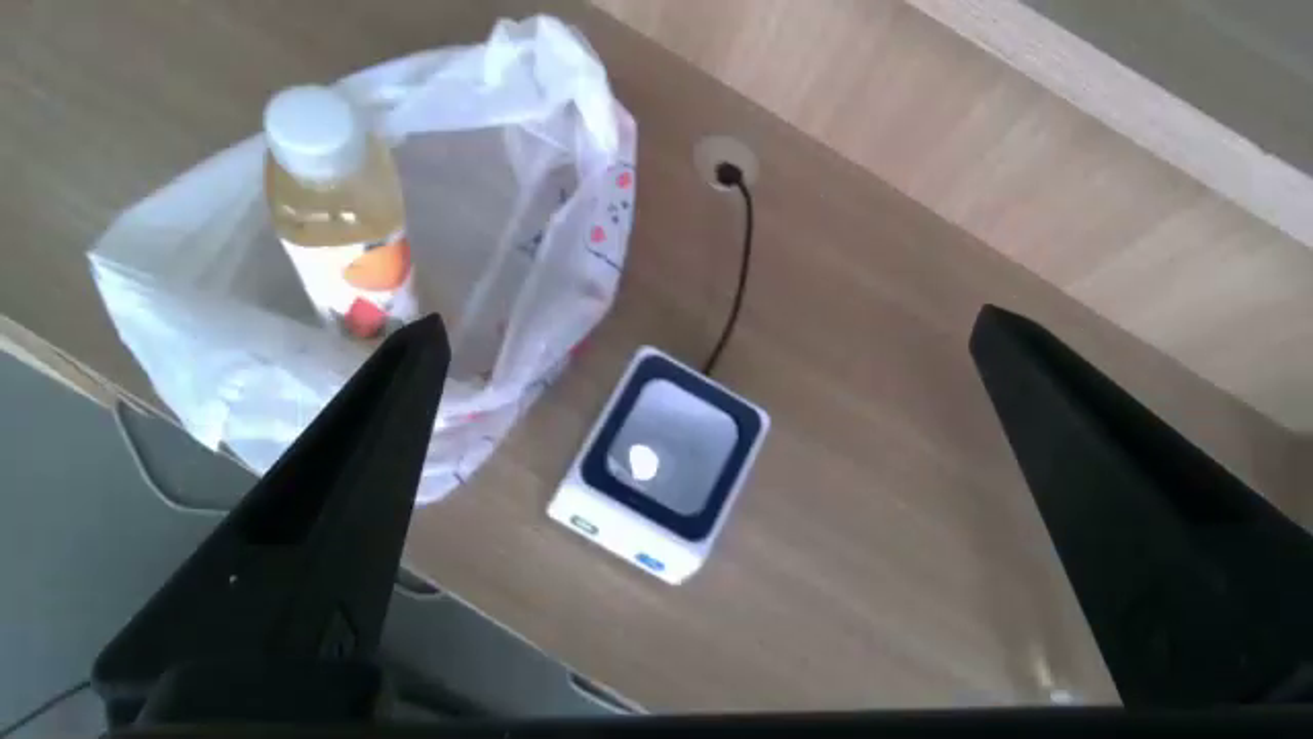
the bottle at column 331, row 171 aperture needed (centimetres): 6.4
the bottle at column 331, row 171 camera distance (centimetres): 30.7
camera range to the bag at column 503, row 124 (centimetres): 47.7
